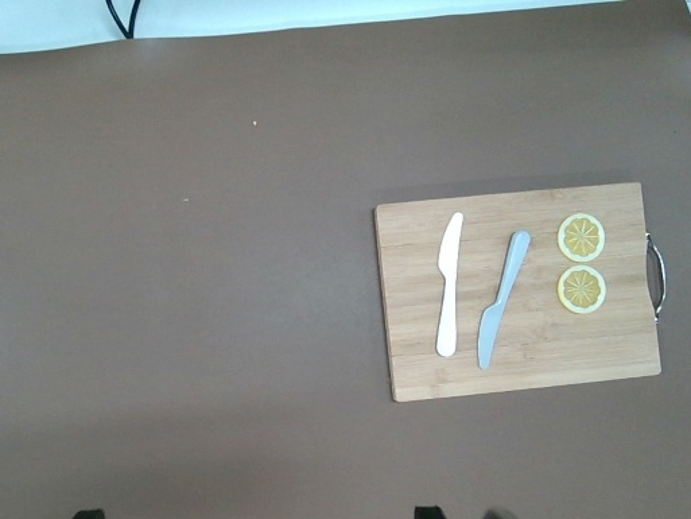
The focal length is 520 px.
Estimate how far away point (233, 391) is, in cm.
63.4
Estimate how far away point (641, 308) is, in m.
0.635
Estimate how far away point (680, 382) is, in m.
0.644
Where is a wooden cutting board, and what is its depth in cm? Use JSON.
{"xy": [547, 347], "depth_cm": 63.0}
